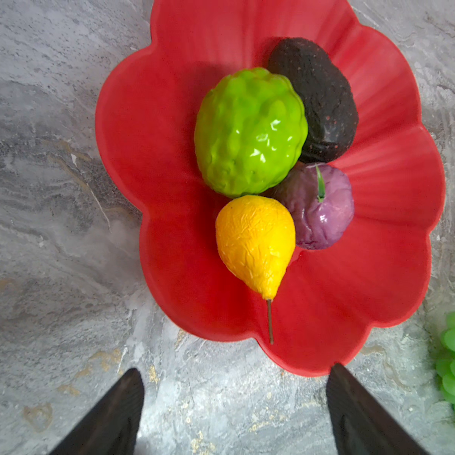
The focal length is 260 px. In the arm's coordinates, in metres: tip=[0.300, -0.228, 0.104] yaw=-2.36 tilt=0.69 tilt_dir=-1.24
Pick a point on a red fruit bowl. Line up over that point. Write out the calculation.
Red fruit bowl: pixel (390, 236)
Spot straight below the gripper: (188, 330)
Gap right in the picture ~ 0.161 m
Gap up in the picture ~ 0.064 m
Picture right, in the arm's axes = (cos(yaw), sin(yaw)) = (cos(-2.36), sin(-2.36)) = (-0.710, -0.704)
Picture up, in the arm's axes = (-sin(yaw), cos(yaw)) = (0.704, -0.710)
Move = gap right * picture right + gap up * picture up = 0.161 * (-0.710, -0.704) + 0.064 * (0.704, -0.710) = (-0.069, -0.159) m
New position = tip + move = (0.300, -0.228) + (-0.069, -0.159) = (0.231, -0.387) m
Distance to move = sqrt((-0.069)**2 + (-0.159)**2) = 0.173 m
Lined up before the move (within 0.02 m)? 0.173 >= 0.02, so no
